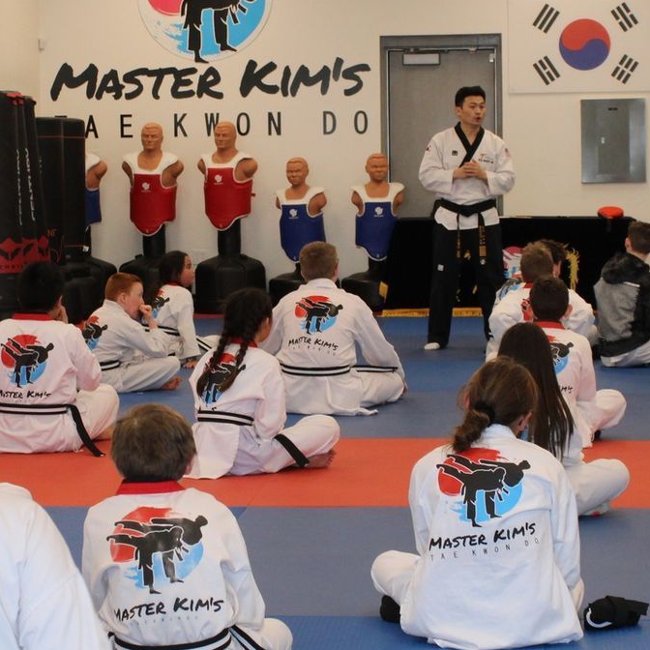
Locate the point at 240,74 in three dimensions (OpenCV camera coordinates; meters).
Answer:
(-0.75, -2.21, 13.23)

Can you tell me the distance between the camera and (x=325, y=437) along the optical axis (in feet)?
21.3

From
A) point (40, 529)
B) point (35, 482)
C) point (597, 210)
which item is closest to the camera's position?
point (40, 529)

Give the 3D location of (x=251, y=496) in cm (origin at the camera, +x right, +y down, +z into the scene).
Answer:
(-30, 69, 603)

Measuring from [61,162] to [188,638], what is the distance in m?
8.80

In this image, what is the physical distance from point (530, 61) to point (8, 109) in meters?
4.70

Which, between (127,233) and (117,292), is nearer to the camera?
(117,292)

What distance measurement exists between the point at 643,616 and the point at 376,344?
11.9 ft

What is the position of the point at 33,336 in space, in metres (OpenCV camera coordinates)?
(-1.35, 0.05, 6.87)

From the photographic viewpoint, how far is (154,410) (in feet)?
11.8

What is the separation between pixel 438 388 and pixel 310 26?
548 centimetres

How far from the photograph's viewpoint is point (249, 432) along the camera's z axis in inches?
249

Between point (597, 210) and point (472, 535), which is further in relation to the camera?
point (597, 210)

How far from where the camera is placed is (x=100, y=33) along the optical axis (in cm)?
1329

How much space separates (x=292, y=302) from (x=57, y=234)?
4.57 metres

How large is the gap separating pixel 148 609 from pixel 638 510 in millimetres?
2734

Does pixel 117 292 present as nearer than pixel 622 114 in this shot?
Yes

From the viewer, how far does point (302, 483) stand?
630cm

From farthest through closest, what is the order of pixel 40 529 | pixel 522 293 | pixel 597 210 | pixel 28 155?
pixel 597 210 → pixel 28 155 → pixel 522 293 → pixel 40 529

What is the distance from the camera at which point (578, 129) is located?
13.2m

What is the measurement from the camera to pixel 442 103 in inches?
524

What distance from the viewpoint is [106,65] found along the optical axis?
13.3 metres

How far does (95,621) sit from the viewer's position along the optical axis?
7.84 feet
